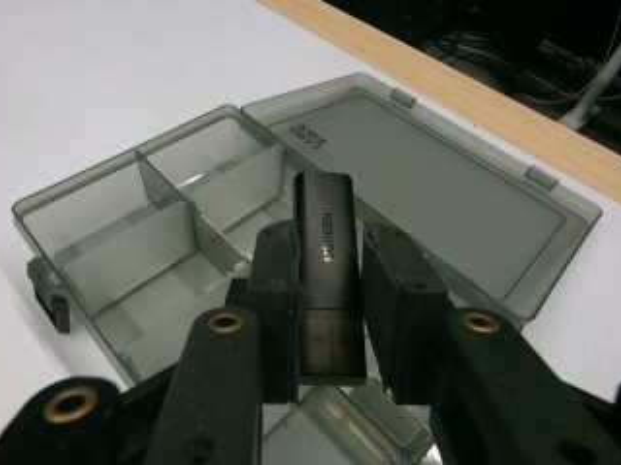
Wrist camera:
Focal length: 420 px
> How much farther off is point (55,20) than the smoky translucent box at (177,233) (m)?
Around 0.160 metres
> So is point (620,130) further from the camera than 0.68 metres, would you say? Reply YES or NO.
YES
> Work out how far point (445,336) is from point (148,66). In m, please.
Around 0.346 metres
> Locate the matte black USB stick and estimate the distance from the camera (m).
(326,262), 0.093 metres
